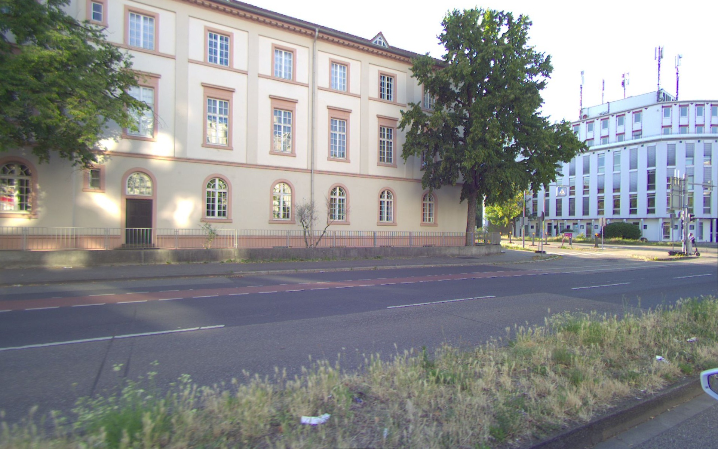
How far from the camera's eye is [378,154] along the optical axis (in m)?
24.8

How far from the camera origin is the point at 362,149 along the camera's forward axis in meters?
23.7

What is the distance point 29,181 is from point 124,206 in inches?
138

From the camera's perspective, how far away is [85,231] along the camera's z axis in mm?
16860

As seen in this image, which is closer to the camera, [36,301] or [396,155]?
[36,301]

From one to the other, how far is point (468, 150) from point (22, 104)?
20071 mm

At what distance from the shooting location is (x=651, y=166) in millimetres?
58482

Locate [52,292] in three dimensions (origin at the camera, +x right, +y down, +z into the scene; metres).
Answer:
(-7.28, 1.46, 8.66)

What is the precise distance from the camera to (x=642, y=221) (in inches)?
2377

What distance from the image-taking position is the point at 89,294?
8311 millimetres

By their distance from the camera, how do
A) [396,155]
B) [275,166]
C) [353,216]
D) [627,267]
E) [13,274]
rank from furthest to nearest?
[396,155], [353,216], [275,166], [627,267], [13,274]

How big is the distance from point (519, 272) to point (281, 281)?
876 cm

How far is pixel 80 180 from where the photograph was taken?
16.7m

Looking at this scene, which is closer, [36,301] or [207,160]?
[36,301]

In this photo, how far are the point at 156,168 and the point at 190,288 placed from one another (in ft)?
37.5

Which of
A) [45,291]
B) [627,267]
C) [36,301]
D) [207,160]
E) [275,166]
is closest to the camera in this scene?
[36,301]

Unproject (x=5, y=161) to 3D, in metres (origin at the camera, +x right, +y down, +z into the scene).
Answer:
(-14.82, -2.63, 15.29)

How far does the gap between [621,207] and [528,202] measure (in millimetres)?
16584

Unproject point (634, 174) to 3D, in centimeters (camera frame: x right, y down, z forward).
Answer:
(4466, -823, 6034)

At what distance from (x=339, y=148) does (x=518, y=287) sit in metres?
16.1

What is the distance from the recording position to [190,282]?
10.4 metres

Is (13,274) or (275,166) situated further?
(275,166)

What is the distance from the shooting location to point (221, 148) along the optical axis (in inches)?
776
